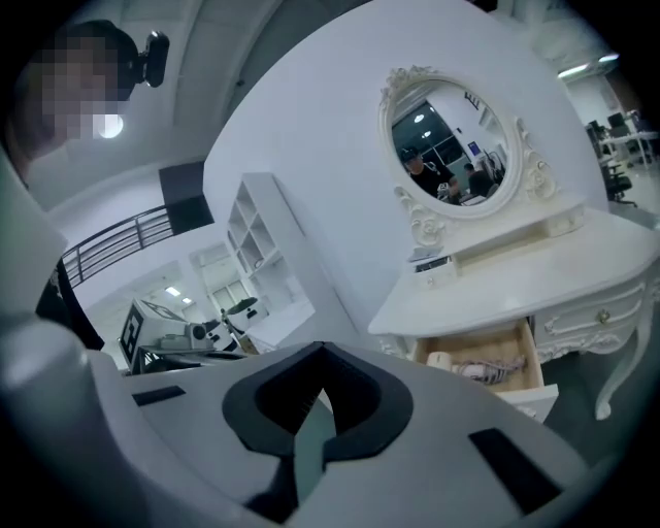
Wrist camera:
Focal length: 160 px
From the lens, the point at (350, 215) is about 87.8 cm away.
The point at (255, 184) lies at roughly 102.7 cm from the camera.
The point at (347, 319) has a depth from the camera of 121.1 cm.
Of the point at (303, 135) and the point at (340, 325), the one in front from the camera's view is the point at (303, 135).
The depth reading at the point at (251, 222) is 116.3 cm.
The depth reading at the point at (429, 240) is 63.3 cm.
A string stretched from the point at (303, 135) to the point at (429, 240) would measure 95.9 cm.
